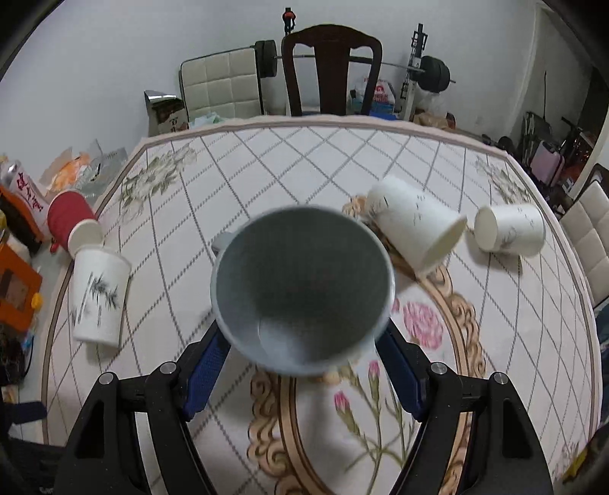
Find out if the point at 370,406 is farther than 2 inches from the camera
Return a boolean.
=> True
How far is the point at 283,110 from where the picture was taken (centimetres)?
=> Maybe 188.1 centimetres.
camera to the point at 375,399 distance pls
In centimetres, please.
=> Looks like 15.5 centimetres.
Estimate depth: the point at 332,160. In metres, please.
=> Its depth is about 0.314 metres.
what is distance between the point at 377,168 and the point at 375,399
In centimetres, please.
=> I get 28.8 centimetres.
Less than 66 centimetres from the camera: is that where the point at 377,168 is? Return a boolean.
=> True
